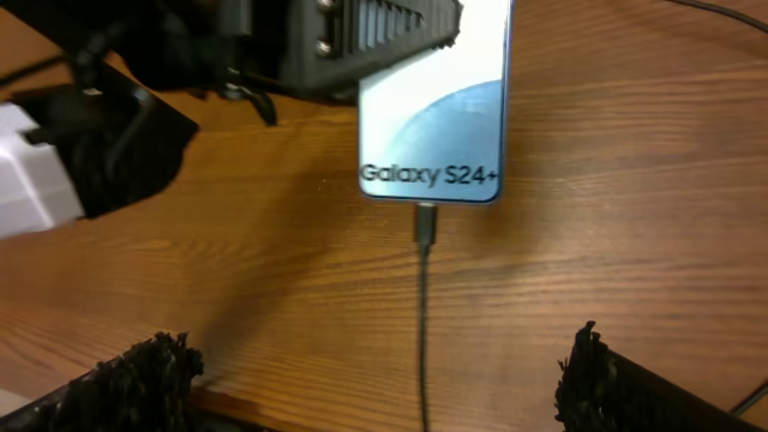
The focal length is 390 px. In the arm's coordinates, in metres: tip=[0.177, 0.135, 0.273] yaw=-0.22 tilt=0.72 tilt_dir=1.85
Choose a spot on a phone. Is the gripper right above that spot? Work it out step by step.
Phone: pixel (433, 100)
Where the gripper would land: (504, 308)
Offset right in the picture ≈ -0.006 m
Offset up in the picture ≈ 0.104 m
Picture right, in the arm's axes = (cos(yaw), sin(yaw)) = (cos(-0.22), sin(-0.22)) = (0.976, -0.218)
Picture up, in the arm's axes = (-sin(yaw), cos(yaw)) = (0.218, 0.976)
Move = offset right * picture right + offset up * picture up = -0.006 * (0.976, -0.218) + 0.104 * (0.218, 0.976) = (0.017, 0.103) m
Target = tip + move = (0.177, 0.135) + (0.017, 0.103) = (0.194, 0.238) m
Distance to move = sqrt(0.017^2 + 0.103^2) = 0.104 m
Lined up (within 0.02 m)? 0.104 >= 0.02, so no
